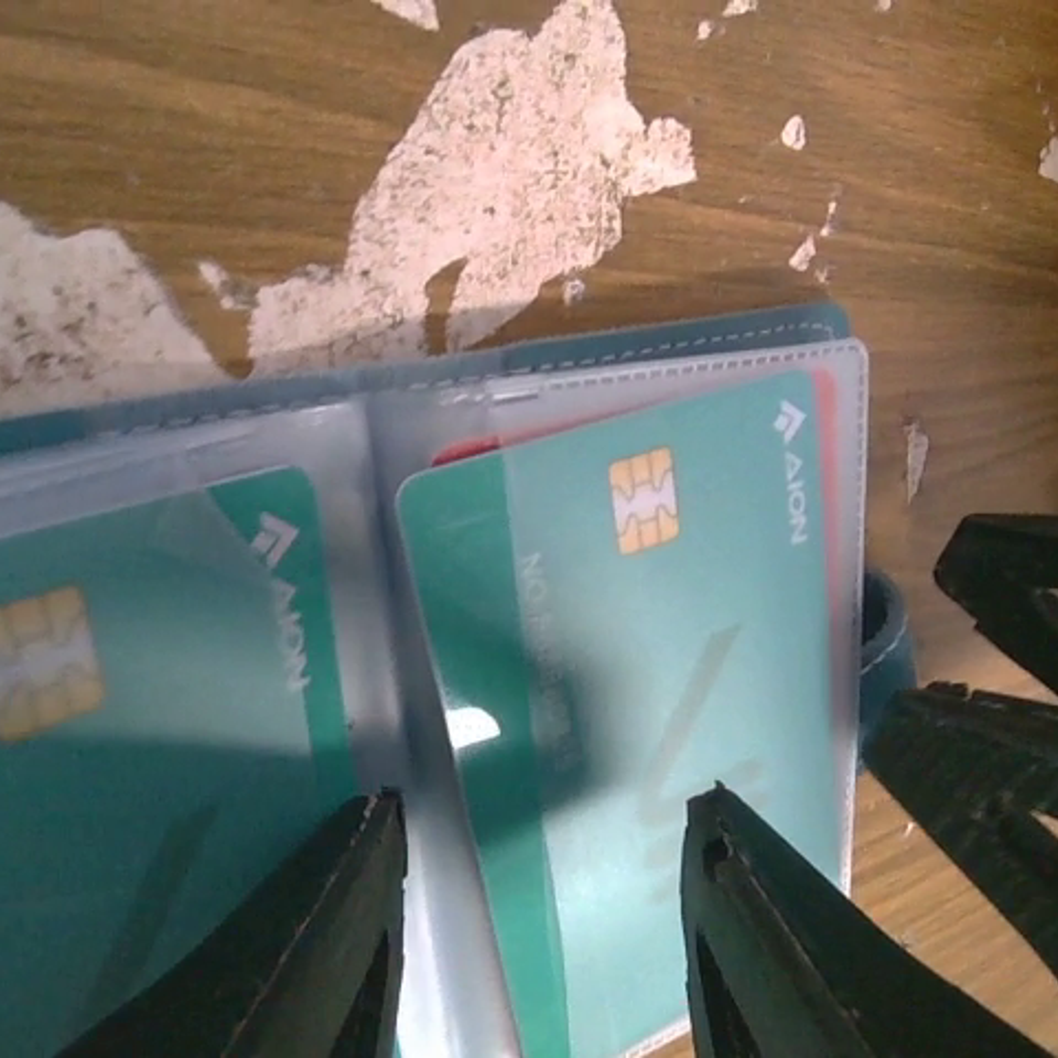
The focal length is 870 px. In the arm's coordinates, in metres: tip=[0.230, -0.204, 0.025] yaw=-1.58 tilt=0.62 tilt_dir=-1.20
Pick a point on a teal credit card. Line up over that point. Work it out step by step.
Teal credit card: pixel (618, 574)
Going straight down, the gripper lands at: (522, 832)
Error right in the picture ≈ 0.014 m
Error up in the picture ≈ 0.029 m
Picture right, in the arm's axes = (cos(yaw), sin(yaw)) = (cos(-1.58), sin(-1.58)) = (-0.009, -1.000)
Picture up, in the arm's axes = (-sin(yaw), cos(yaw)) = (1.000, -0.009)
Move = error right × picture right + error up × picture up = 0.014 × (-0.009, -1.000) + 0.029 × (1.000, -0.009) = (0.029, -0.014) m
New position = tip + move = (0.230, -0.204) + (0.029, -0.014) = (0.259, -0.218) m
Length of the move = √(0.029² + (-0.014)²) = 0.032 m
Lined up to begin with (within 0.02 m)? 0.032 ≥ 0.02, so no
